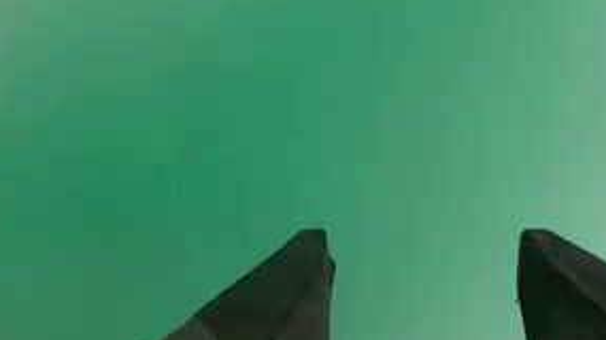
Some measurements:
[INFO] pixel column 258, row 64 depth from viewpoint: 19.4 cm.
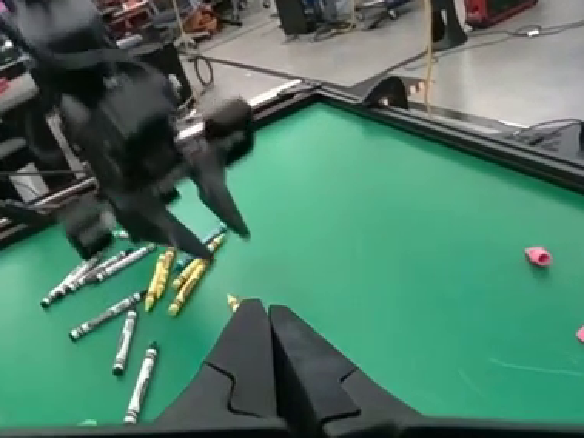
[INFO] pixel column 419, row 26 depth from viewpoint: 422.3 cm.
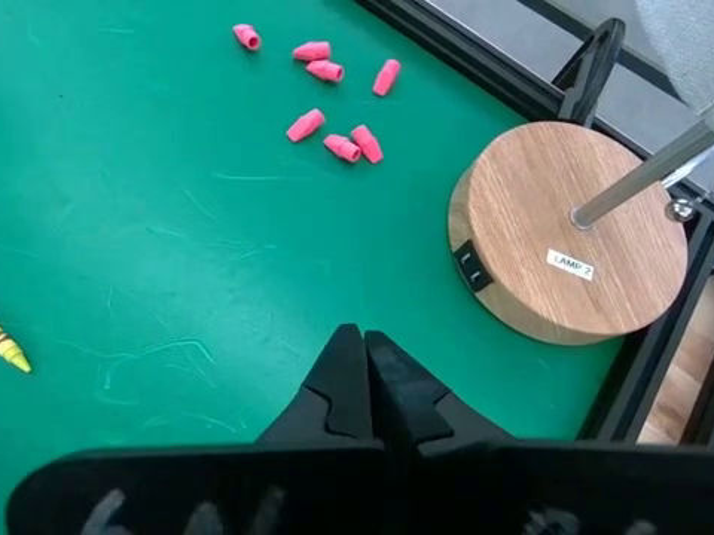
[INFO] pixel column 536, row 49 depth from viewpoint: 40.4 cm.
